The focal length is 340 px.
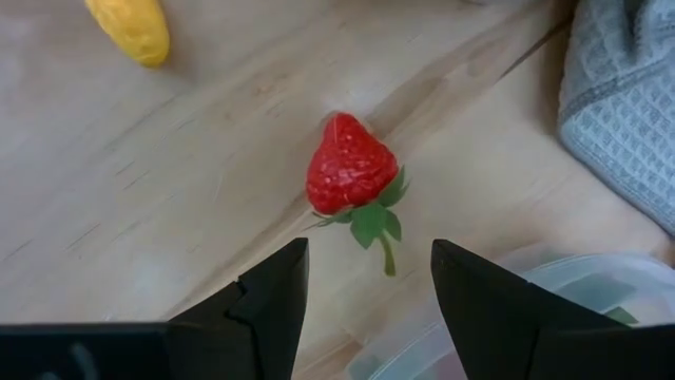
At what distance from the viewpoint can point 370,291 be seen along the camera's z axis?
15.6cm

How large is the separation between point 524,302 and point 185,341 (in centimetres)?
5.9

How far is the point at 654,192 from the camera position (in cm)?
16.1

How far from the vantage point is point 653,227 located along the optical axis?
0.18m

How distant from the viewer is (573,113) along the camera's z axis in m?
0.13

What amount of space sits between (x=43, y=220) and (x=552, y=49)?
202 millimetres

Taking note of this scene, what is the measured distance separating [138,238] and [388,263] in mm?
102

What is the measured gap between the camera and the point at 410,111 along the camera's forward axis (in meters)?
0.13

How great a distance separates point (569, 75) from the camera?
127mm

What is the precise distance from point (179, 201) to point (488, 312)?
0.11m

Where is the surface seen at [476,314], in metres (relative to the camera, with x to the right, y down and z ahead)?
(0.031, 0.027, 0.078)

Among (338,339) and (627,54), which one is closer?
(627,54)

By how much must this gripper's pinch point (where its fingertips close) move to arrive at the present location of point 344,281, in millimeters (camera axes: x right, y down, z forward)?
(-8, 20, 42)

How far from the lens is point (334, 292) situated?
0.15 m

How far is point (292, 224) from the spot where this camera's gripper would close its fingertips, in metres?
0.04

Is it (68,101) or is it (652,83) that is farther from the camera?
(652,83)

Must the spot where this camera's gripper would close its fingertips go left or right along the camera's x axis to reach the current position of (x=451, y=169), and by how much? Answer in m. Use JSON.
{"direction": "right", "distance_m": 0.037}

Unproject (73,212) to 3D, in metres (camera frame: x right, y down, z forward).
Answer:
(-0.095, 0.007, 0.121)

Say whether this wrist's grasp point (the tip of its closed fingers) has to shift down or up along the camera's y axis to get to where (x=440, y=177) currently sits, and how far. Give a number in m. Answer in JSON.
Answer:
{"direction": "up", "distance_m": 0.026}

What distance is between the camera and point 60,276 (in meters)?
0.13

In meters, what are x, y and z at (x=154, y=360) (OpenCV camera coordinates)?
(-0.019, 0.017, 0.035)

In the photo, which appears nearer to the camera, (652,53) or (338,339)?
(652,53)

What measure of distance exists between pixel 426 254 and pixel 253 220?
78mm

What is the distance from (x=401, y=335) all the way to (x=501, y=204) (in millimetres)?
77

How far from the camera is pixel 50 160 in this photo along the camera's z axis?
11.5 cm
